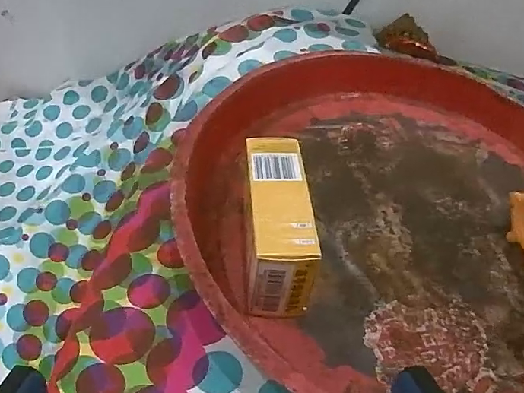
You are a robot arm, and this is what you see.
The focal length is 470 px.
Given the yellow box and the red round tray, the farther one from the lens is the red round tray.
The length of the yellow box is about 4 inches.
